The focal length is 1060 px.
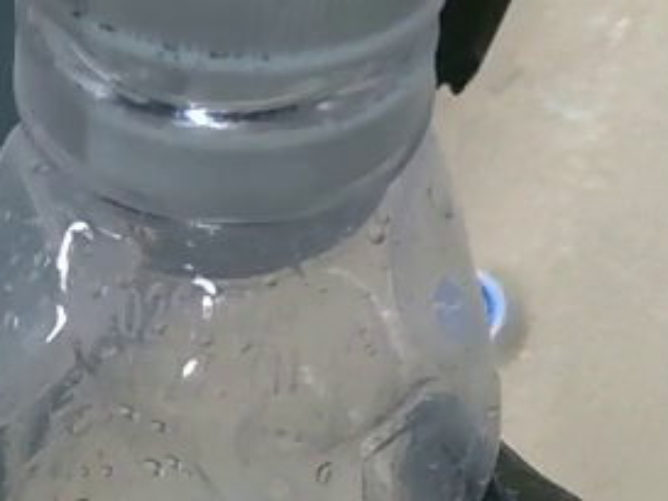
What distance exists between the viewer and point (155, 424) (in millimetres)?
88

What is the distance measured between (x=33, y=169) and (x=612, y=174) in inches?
11.74

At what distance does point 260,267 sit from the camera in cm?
8.2

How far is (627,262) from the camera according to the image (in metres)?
0.35

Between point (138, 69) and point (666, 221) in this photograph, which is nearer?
point (138, 69)

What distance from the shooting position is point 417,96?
8.0cm

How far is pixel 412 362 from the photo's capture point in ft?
0.31

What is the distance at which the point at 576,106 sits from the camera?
371mm

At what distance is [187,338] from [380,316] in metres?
0.02

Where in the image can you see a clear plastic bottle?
[216,424]

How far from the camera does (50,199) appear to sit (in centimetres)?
8.3

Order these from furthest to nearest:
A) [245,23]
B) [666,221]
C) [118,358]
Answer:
[666,221]
[118,358]
[245,23]

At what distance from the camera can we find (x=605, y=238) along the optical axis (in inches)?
13.87

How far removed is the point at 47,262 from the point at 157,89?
0.080 feet

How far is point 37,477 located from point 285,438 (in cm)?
2.2

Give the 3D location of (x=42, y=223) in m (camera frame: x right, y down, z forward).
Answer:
(-0.024, -0.002, 0.084)

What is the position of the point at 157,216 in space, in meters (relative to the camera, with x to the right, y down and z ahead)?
(-0.013, -0.003, 0.076)

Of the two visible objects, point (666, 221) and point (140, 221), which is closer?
point (140, 221)
